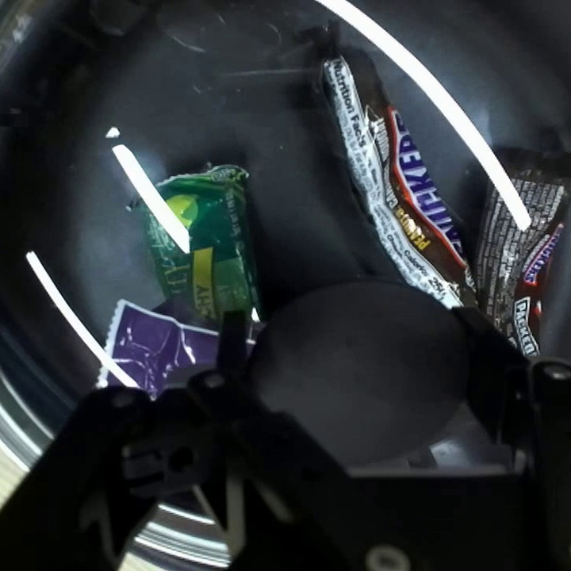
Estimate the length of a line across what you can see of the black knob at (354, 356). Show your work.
True size ≈ 4.9 cm
Edges: (286, 305), (445, 425)
Size in pixels = sqrt((445 - 286)^2 + (425 - 305)^2) = 199 px
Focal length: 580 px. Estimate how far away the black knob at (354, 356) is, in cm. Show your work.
Depth = focal length * true size / size in pixels = 580 * 4.9 / 199 = 14.3 cm
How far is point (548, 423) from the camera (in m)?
0.095
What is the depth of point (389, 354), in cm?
14.6
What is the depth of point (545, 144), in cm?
24.3
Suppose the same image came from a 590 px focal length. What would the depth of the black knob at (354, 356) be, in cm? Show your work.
Depth = focal length * true size / size in pixels = 590 * 4.9 / 199 = 14.5 cm
